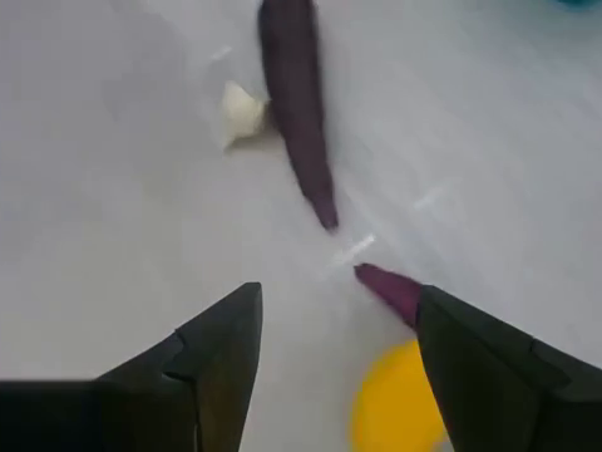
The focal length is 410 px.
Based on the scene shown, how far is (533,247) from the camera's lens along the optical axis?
0.230 metres

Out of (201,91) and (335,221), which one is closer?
(335,221)

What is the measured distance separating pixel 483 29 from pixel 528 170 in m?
0.103

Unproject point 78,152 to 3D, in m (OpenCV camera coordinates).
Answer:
(-0.164, -0.054, 0.297)

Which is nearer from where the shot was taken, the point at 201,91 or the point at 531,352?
the point at 531,352

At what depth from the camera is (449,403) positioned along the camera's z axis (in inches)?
3.38

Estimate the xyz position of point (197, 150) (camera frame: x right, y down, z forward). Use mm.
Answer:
(-72, -53, 282)

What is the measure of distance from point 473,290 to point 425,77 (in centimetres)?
14.2

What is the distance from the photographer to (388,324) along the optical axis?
0.233 meters

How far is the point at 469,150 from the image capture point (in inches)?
9.86

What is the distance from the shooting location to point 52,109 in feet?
1.018

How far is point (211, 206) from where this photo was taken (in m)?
0.270

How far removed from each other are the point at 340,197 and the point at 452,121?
87mm

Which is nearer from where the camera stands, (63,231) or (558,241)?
(558,241)

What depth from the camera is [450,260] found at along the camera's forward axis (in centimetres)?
23.6

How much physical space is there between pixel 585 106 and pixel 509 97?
0.144 ft

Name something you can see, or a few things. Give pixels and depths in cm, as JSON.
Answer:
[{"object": "eggplant", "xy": [296, 113], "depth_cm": 24.6}, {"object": "yellow fruit", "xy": [395, 402], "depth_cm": 18.7}]

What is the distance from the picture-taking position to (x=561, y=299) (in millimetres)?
221
